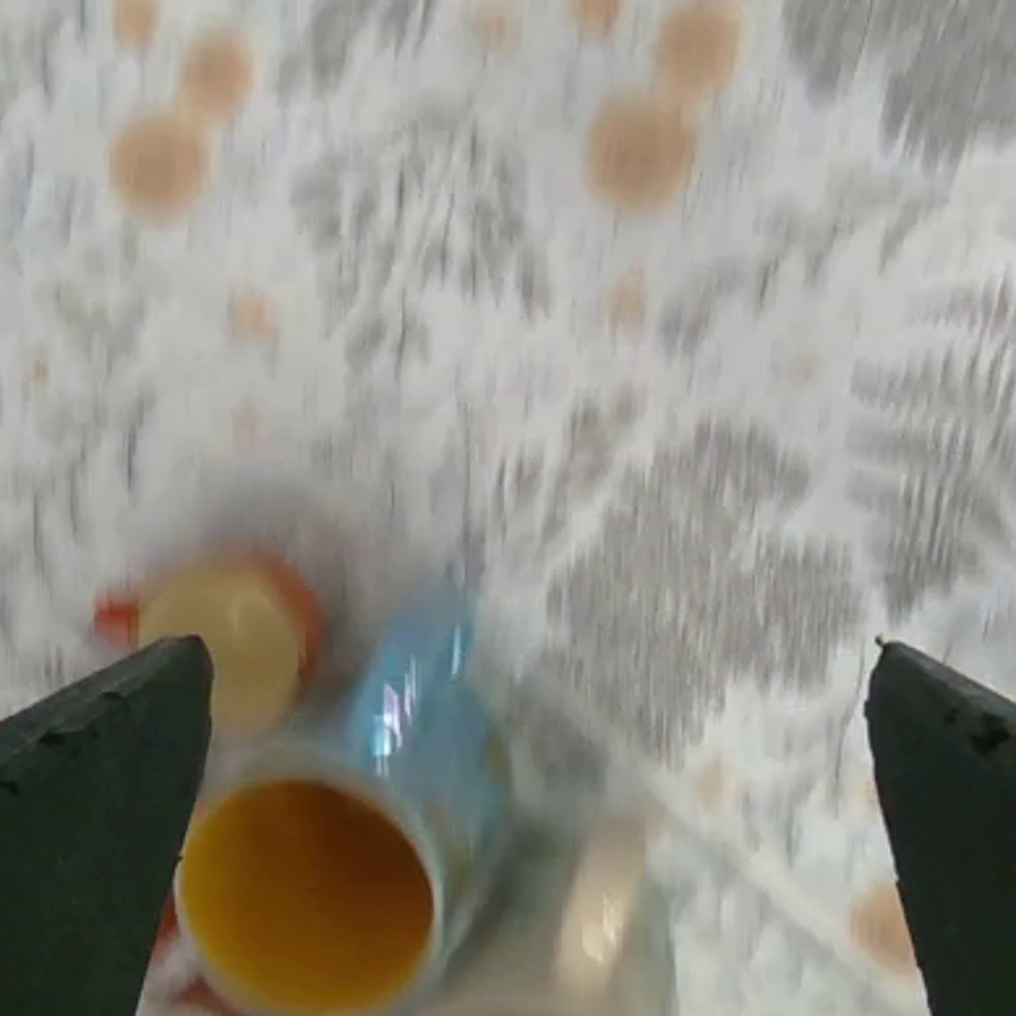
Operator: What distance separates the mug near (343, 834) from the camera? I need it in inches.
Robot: 14.4
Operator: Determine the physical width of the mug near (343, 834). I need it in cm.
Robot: 7.9
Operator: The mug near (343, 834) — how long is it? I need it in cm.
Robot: 12.5
